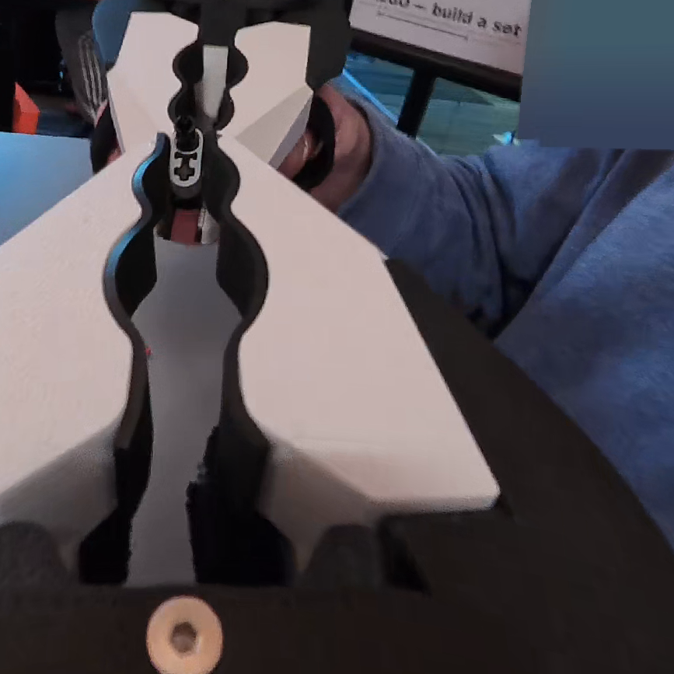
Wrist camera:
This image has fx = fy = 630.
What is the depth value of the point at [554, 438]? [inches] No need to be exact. 3 in
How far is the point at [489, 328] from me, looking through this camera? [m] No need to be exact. 0.46 m
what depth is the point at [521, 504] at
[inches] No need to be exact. 3 in
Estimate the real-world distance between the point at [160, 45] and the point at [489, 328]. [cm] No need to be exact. 33 cm
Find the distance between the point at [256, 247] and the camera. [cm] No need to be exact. 10 cm
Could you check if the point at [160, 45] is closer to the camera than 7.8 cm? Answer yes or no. no
